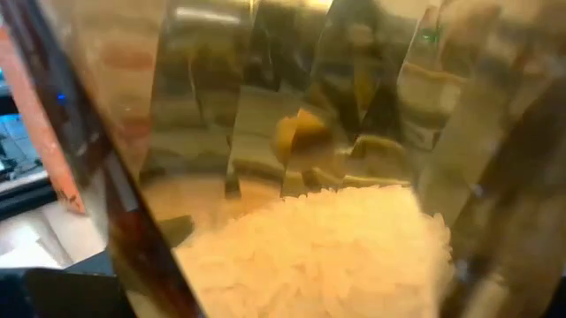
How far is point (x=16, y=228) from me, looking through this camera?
Roughly 0.391 m
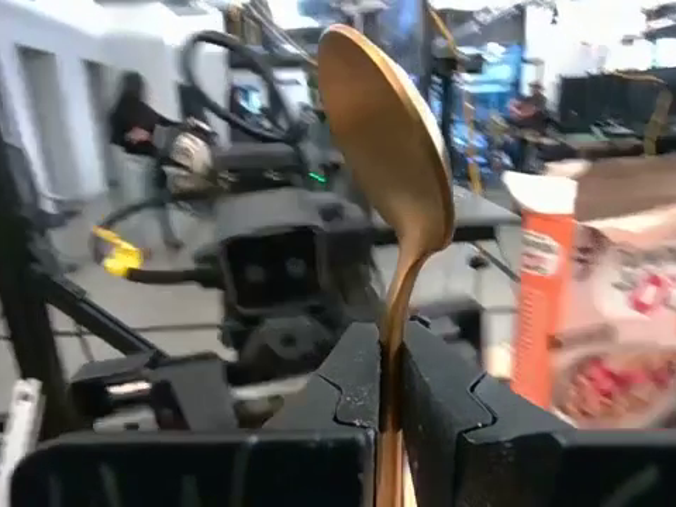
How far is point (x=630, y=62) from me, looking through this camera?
Roughly 4.557 m
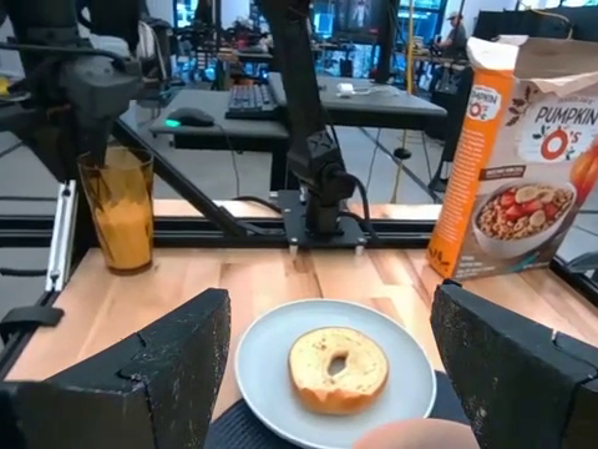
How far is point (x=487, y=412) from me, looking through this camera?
Roughly 0.080 m
